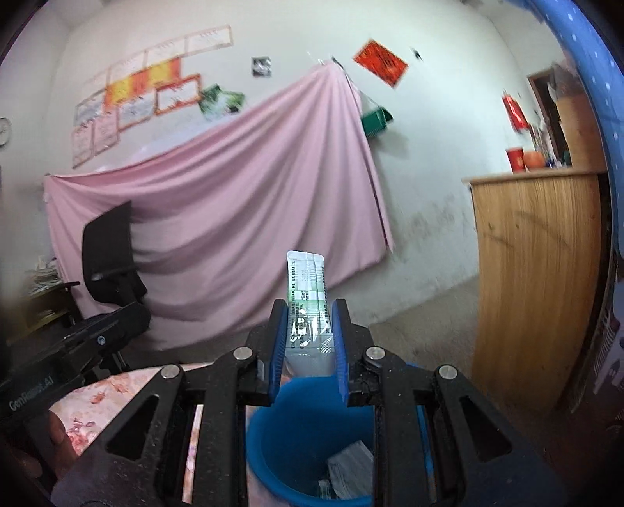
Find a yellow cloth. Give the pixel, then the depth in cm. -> The camera can't see the yellow cloth from here.
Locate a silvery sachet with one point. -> (x=307, y=296)
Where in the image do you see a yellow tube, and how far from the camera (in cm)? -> I'd need a view that shows the yellow tube, and this one doesn't.
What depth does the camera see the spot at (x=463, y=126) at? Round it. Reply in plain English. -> About 136 centimeters from the camera.
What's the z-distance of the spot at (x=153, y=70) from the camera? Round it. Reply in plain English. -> 91 centimeters or so.
